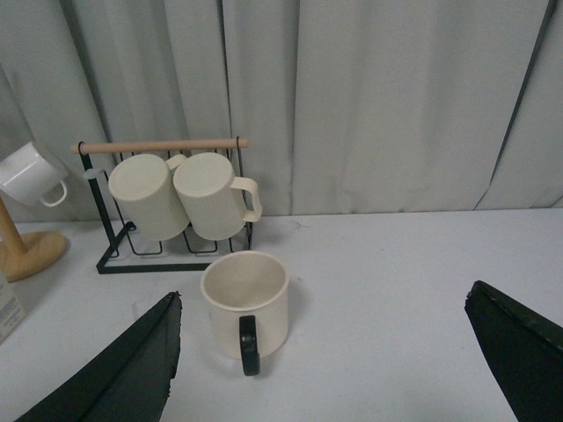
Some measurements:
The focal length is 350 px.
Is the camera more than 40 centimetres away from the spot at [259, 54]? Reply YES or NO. YES
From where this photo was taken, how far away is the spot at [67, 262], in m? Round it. Looks like 0.56 metres.
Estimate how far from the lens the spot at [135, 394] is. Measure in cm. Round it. The depth is 7 centimetres.
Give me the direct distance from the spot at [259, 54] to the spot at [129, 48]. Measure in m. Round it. Around 0.17 metres, point to point.
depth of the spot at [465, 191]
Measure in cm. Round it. I'd say 62 centimetres.
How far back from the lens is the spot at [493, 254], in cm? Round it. The camera is 54 centimetres from the spot at [493, 254].
